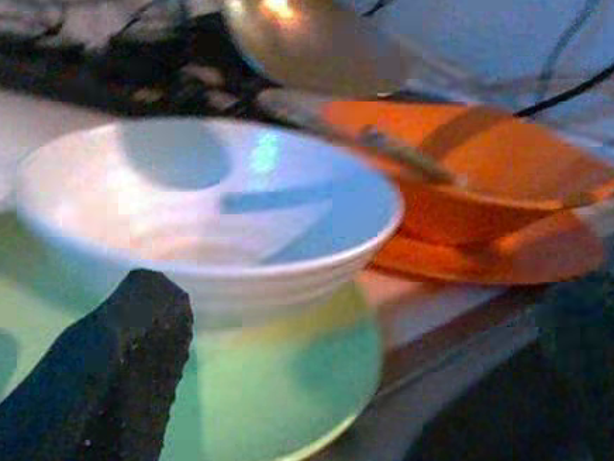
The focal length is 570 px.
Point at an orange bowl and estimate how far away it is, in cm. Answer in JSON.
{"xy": [524, 174], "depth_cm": 41.2}
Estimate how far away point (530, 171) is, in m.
0.409
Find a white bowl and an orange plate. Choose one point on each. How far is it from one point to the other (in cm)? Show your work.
White bowl: at (262, 217), depth ≈ 30.7 cm
Orange plate: at (555, 248), depth ≈ 36.9 cm
Gap across the image ≈ 18.4 cm
Depth gap = 36.9 - 30.7 = 6.2 cm
Total distance = √(gap across the image² + depth gap²) = √(18.4² + 6.2²) = 19.4 cm
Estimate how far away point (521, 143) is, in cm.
42.9
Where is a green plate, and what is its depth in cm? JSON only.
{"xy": [290, 386], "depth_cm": 23.4}
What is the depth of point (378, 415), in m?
0.244
